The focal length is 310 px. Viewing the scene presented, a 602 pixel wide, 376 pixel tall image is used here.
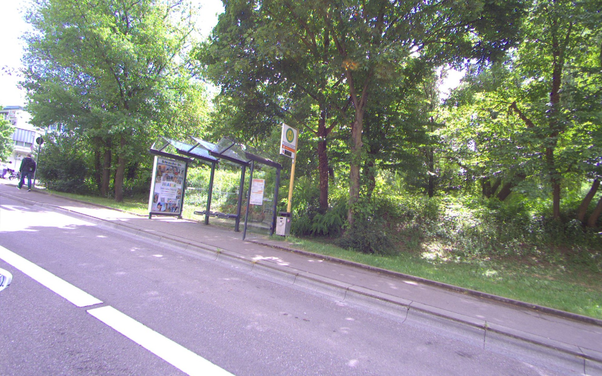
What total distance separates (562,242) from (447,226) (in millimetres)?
3550

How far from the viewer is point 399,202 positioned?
47.8ft

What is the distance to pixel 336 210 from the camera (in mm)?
12631

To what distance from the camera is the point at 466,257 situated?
10134 mm

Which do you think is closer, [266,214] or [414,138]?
[414,138]

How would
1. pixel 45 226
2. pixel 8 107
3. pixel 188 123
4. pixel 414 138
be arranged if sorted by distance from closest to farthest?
pixel 45 226
pixel 414 138
pixel 188 123
pixel 8 107

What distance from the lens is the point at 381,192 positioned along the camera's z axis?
54.4 feet

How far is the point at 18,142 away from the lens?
4838 centimetres

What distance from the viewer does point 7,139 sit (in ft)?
140

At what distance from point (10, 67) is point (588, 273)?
21.9 metres

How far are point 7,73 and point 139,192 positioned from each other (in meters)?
9.28

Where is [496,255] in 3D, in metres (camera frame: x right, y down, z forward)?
(6.30, 1.84, 10.06)

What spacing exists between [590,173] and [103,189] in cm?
2314

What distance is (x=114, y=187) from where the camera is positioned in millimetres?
19708

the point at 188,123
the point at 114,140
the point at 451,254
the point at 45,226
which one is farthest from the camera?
the point at 188,123

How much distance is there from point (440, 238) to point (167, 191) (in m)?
10.4

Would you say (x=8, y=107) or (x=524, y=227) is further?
(x=8, y=107)

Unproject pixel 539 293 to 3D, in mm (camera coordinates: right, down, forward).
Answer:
(5075, 1988, 6612)

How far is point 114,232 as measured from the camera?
8497mm

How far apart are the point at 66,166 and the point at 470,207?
22.0 m

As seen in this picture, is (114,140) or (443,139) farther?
(114,140)

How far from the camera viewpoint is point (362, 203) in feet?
32.4

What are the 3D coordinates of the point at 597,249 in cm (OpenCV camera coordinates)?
(943, 163, 988)
